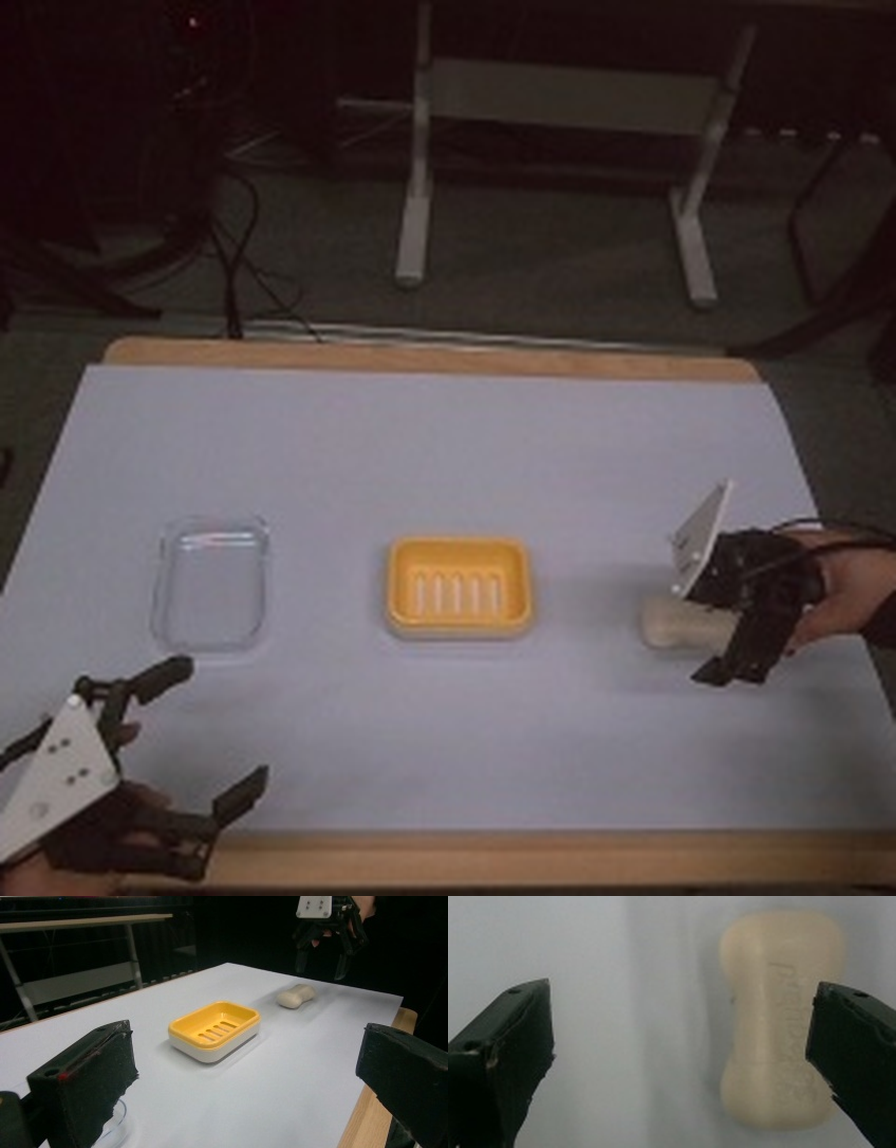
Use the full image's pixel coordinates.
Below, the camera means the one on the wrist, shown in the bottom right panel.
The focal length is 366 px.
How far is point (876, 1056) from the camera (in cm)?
7.3
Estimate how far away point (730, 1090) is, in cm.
15.0
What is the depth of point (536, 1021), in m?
0.088
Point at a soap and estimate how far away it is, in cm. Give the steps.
Position in the image: (779, 977)
Opposite edges: (782, 910), (782, 1128)
Size in the image = 1128 − 910 = 218 px
Physical size ≈ 8.9 cm
Distance from the camera = focal length × physical size ÷ size in the image = 366 × 8.9 ÷ 218 = 14.9 cm
